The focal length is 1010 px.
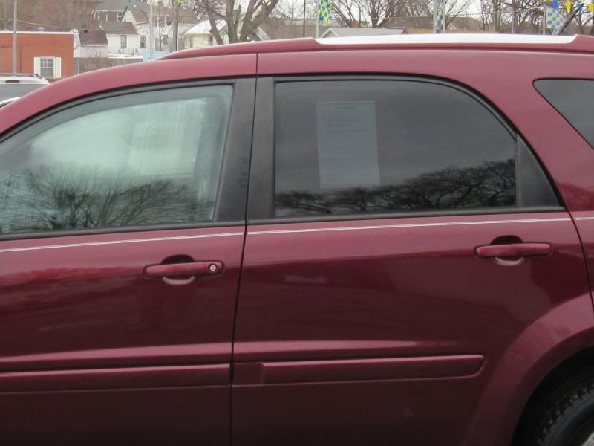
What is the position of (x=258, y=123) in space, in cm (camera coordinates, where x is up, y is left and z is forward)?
(33, 13, 332)

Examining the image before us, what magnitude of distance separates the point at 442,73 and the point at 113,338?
1.40 meters

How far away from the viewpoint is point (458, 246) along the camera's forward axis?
3.27 m

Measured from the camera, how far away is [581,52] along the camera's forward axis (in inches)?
141

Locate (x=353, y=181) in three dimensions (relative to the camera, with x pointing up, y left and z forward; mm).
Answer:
(140, -183, 3358)

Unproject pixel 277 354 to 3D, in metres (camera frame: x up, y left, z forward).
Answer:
(-0.40, 0.07, 3.21)

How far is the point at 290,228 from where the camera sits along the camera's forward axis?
3.24 meters

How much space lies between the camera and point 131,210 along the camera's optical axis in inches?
128

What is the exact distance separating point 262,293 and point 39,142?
0.89 m

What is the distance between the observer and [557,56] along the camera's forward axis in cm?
355

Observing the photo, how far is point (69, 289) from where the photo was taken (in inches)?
122

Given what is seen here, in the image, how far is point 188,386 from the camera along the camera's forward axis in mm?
3190

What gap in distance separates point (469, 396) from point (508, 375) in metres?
0.14

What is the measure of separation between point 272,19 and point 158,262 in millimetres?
66757

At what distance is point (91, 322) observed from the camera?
3.13 meters

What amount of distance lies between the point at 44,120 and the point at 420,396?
1506 mm

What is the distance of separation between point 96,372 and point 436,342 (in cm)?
106

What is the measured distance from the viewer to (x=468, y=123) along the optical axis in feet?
11.3
